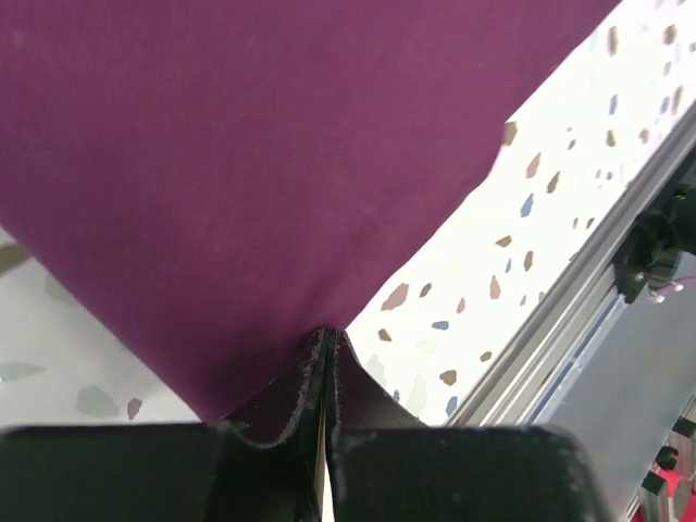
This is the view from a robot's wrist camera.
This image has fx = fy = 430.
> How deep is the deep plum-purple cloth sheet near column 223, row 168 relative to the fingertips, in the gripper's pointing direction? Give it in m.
0.033 meters.
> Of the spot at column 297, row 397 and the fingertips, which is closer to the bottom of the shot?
The spot at column 297, row 397.
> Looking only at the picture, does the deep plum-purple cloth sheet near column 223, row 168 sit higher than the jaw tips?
Yes.
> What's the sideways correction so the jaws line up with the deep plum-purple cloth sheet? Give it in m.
Left: 0.034 meters.
